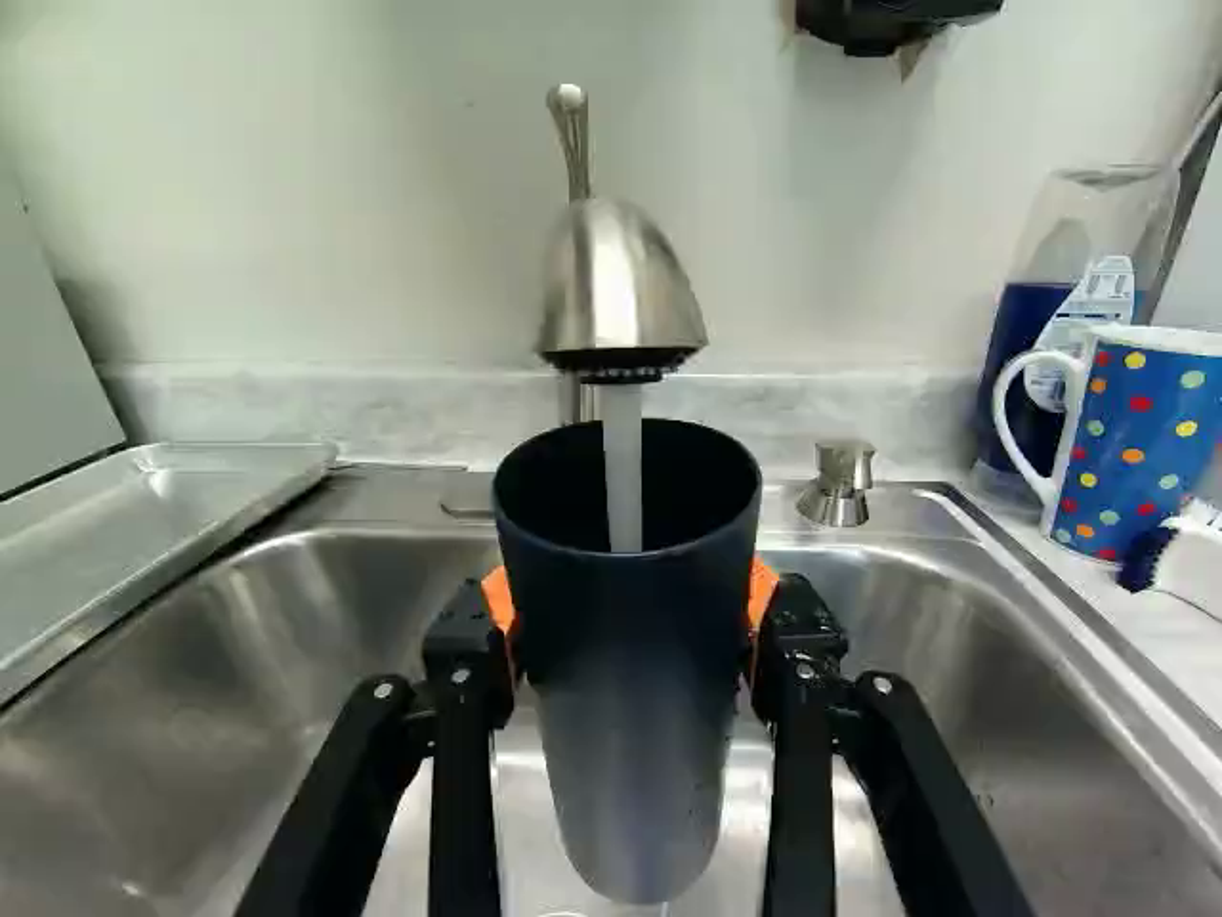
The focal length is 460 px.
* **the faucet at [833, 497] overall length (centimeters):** 6.5
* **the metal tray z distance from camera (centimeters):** 36.2
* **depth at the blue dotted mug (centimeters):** 26.6
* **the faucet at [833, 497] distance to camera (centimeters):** 35.3
